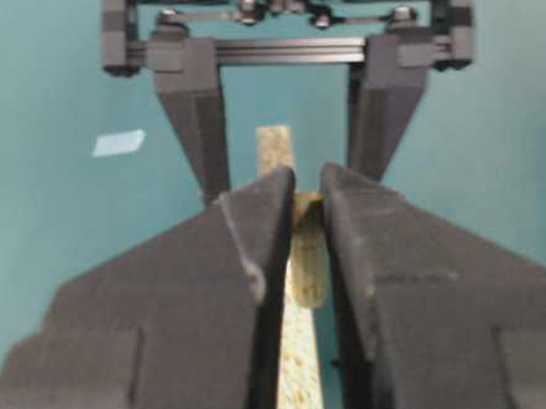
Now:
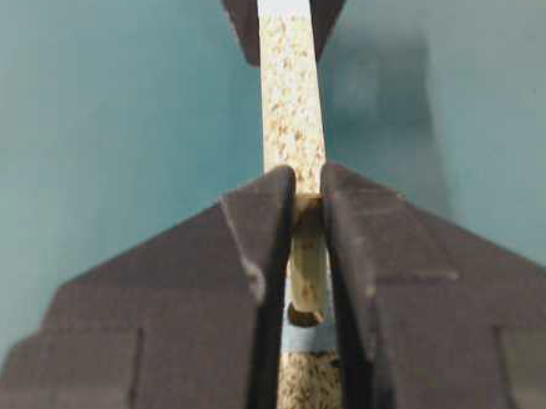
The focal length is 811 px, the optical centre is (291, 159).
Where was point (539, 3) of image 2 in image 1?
[489, 226]
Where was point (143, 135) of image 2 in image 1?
hidden
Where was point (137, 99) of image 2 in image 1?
hidden
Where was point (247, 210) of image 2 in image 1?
on the gripper
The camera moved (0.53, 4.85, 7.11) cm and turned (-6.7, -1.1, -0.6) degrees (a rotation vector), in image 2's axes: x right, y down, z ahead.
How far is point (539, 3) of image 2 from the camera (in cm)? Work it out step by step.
In image 1: (489, 226)
Lens distortion: small
Without the rotation = (489, 226) rotated by (6.7, 1.1, 0.6) degrees = (505, 133)
Shift in y = 133 - 3 = 130 px
Pixels from centre = 133 - 159 = -26 px
Depth = (focal length * move down - pixels from centre * move ahead) / shift = (811 * 4.85 - (-26) * 7.11) / 130 = (3933.35 - (-184.86)) / 130 = 4118.21 / 130 = 31.7 cm
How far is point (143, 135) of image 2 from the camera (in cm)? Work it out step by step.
In image 1: hidden, so can't triangulate
Depth: about 28.4 cm
